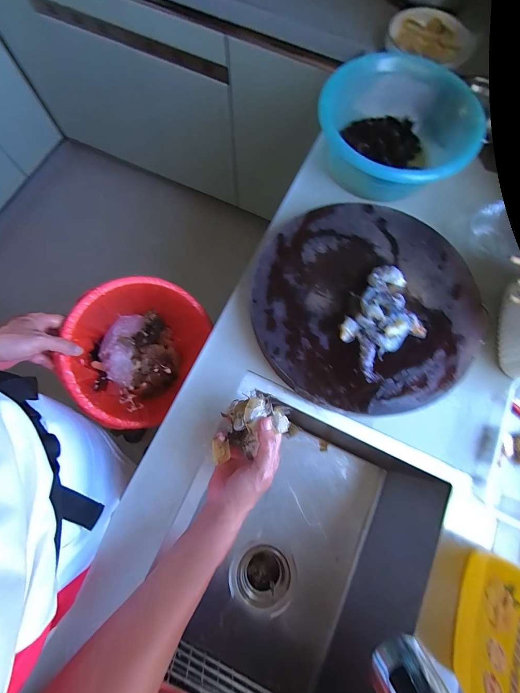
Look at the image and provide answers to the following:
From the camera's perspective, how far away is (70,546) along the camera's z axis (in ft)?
1.093

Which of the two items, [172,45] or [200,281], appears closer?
[172,45]

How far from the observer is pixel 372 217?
0.530 metres

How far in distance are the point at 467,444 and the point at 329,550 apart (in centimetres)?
35.9

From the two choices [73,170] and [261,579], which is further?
[73,170]

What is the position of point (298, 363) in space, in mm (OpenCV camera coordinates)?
(60, 28, 455)

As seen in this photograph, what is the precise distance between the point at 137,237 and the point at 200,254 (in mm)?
383

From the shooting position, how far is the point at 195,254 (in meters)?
1.882

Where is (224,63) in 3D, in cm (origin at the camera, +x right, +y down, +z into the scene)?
(-10.8, -87.0, 89.8)

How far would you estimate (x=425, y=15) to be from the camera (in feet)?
2.260

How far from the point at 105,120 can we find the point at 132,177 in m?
0.277

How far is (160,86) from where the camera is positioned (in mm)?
1171

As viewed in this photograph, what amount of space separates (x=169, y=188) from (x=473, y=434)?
1.875 m

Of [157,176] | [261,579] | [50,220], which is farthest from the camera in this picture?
[157,176]

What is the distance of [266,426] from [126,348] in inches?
15.41

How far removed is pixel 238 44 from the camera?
32.52 inches

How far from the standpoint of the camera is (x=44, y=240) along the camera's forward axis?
156.8 cm

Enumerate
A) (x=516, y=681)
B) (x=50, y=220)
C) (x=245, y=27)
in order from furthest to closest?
(x=50, y=220) → (x=245, y=27) → (x=516, y=681)

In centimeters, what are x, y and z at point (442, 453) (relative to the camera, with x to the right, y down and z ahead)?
(32.2, 18.9, 51.1)

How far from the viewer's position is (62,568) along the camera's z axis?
320 mm

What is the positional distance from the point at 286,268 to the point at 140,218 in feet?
5.220

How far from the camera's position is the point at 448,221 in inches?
22.01
